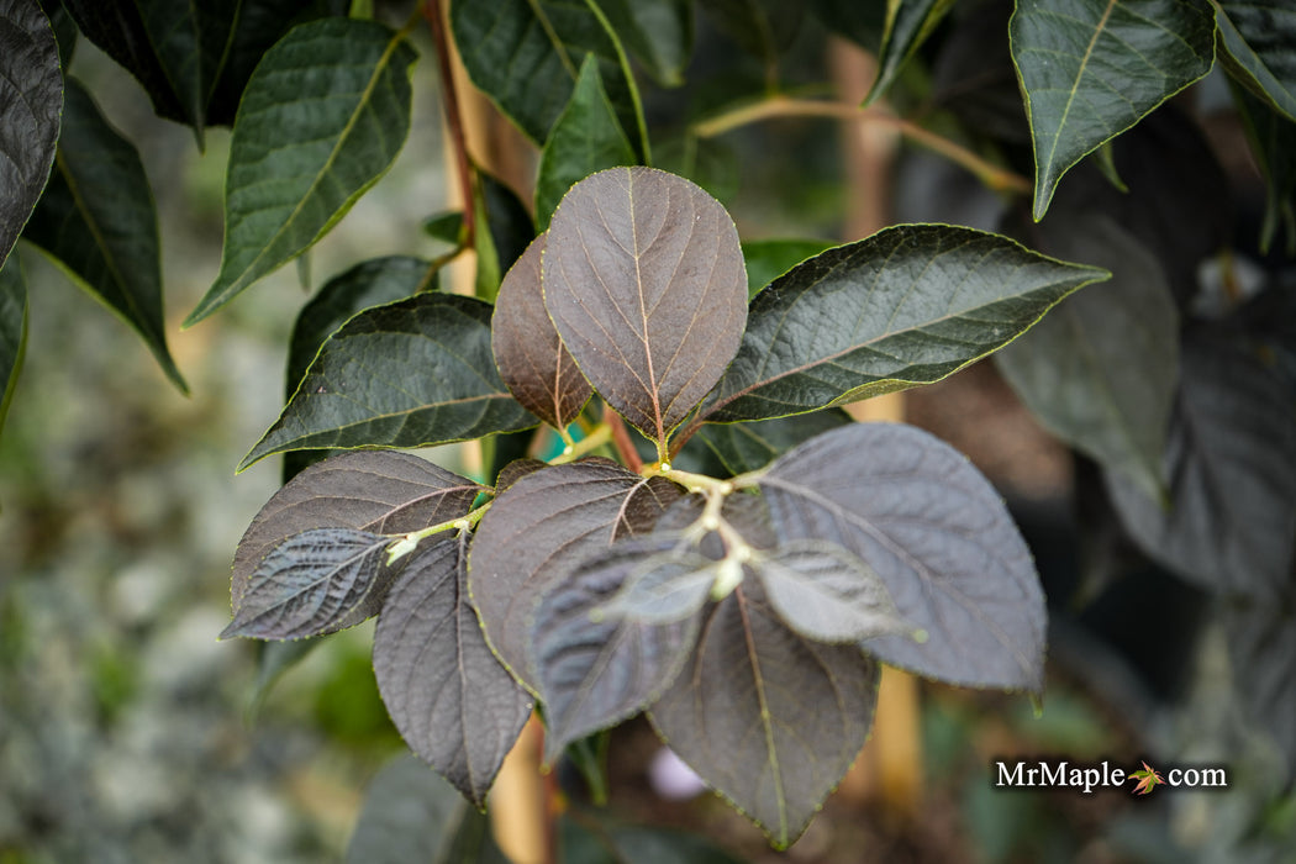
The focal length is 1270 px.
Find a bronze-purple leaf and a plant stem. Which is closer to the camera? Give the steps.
Bronze-purple leaf: at (446, 674), depth ≈ 26.0 cm
Plant stem: at (865, 116), depth ≈ 43.4 cm
Comparison: 26.0 < 43.4
Closer to the camera: bronze-purple leaf
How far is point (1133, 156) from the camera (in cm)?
42.7
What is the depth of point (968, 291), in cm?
28.2
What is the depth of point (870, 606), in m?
0.227
